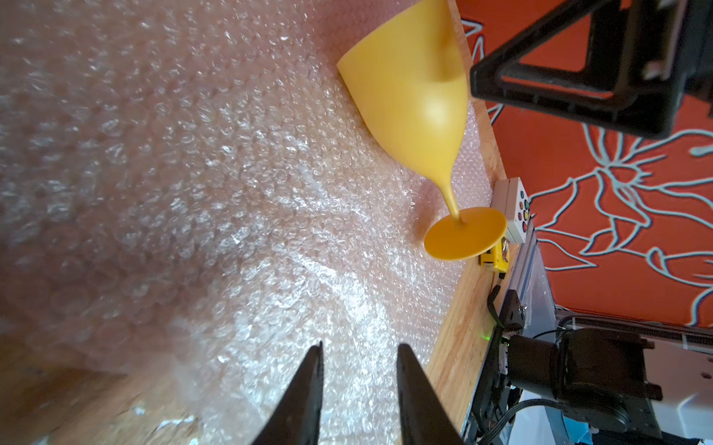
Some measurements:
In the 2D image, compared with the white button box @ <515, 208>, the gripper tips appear lower.
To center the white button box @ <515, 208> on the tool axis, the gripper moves 23 cm to the right and 7 cm down.
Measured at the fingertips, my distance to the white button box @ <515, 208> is 36 cm.
